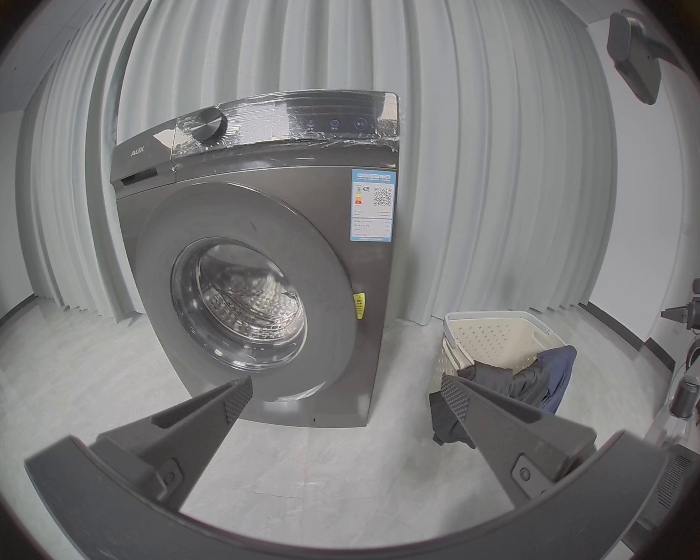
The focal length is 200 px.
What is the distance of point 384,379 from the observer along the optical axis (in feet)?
2.497

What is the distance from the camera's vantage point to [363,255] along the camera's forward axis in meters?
0.328

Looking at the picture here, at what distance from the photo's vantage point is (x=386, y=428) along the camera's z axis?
56.9 centimetres

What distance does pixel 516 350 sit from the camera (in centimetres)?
60.2

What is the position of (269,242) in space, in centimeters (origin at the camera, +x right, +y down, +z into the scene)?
(-11.6, -5.5, 27.7)

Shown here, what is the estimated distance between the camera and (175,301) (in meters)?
0.342

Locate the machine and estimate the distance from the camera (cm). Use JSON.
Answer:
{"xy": [282, 213], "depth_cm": 25.1}

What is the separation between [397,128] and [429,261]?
2.564 feet

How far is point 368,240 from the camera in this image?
1.042ft

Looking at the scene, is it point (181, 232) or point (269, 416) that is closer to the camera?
point (181, 232)

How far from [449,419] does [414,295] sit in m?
0.719

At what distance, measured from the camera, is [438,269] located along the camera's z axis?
37.08 inches

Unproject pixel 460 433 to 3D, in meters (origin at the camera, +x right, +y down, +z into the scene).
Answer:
(0.269, 0.370, 0.378)

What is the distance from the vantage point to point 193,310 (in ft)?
1.294

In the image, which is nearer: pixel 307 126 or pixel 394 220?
pixel 307 126

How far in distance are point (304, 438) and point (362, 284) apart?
0.545m

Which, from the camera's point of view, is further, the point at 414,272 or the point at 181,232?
the point at 414,272

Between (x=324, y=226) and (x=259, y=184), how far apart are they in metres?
0.121
